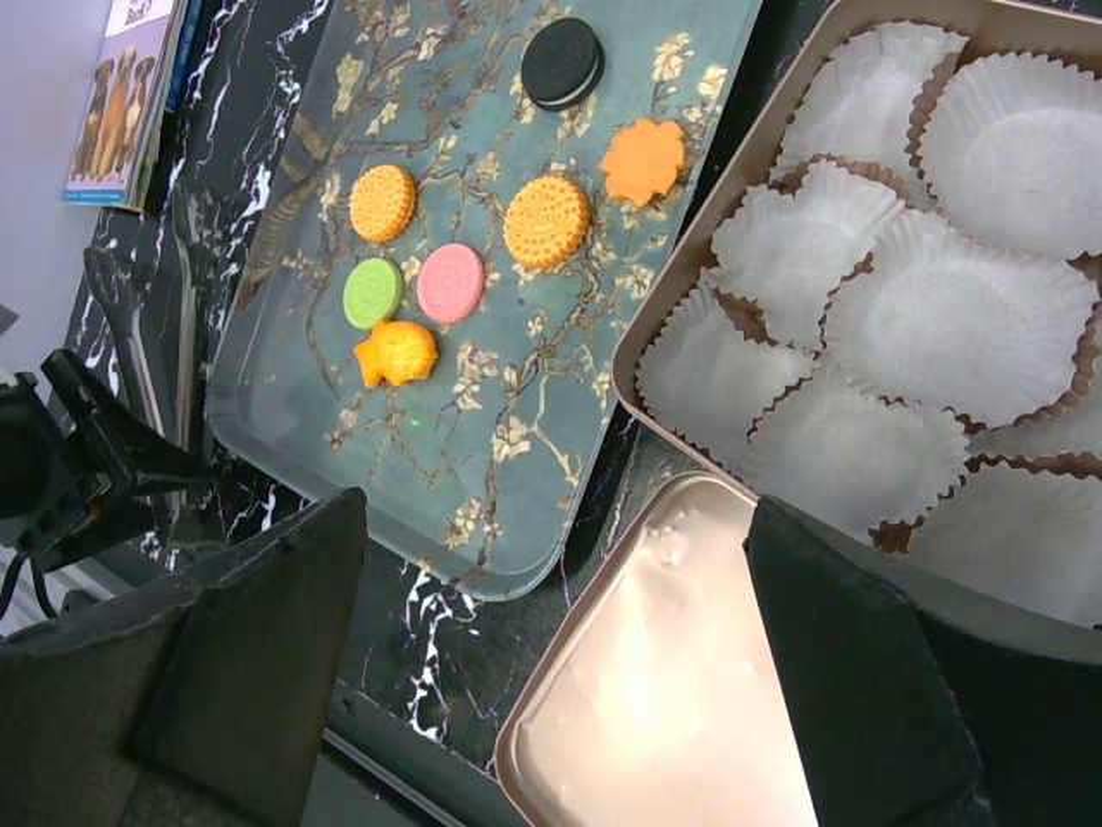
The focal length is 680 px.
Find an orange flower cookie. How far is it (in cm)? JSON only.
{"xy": [644, 159], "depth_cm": 32.0}
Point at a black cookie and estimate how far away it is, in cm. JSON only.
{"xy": [563, 55], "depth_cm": 35.4}
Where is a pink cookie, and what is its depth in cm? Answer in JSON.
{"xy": [450, 283], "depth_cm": 37.8}
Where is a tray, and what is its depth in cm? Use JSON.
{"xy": [472, 457], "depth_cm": 36.5}
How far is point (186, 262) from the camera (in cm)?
52.2
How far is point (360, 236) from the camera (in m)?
0.429
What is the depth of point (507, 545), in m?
0.348
